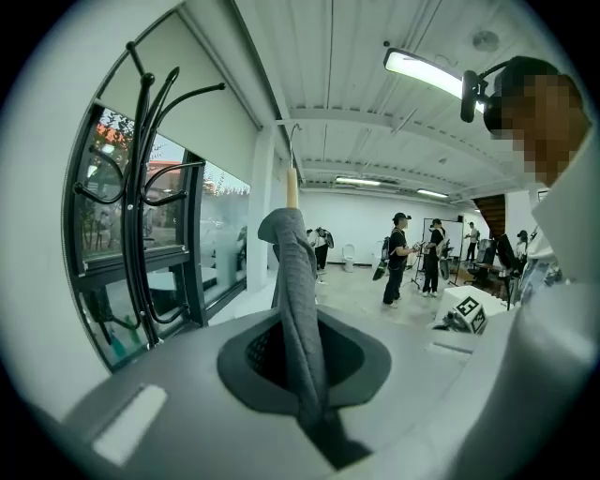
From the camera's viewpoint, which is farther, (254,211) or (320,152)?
(320,152)

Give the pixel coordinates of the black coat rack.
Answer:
[138, 216]

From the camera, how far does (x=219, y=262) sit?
4.287 feet

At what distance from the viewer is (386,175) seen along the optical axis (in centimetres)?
292.4

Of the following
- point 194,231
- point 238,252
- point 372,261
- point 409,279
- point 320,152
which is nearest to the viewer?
point 194,231

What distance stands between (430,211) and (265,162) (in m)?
5.339

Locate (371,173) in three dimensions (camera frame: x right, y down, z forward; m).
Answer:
(1.696, -1.512, 2.958)

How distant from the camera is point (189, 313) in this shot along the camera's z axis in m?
0.907

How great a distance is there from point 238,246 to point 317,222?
10.068 ft

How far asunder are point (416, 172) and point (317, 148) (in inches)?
102.59

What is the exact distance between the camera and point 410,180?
2869 millimetres

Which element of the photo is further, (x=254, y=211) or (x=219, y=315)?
(x=254, y=211)

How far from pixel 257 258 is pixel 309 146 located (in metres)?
2.275

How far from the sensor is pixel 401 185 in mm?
3449

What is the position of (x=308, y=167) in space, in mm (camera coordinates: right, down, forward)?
(218, -1664, 3119)

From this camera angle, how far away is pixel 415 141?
167.2 cm

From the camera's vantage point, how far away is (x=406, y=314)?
1.765 m

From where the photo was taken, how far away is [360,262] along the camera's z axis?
4340 mm
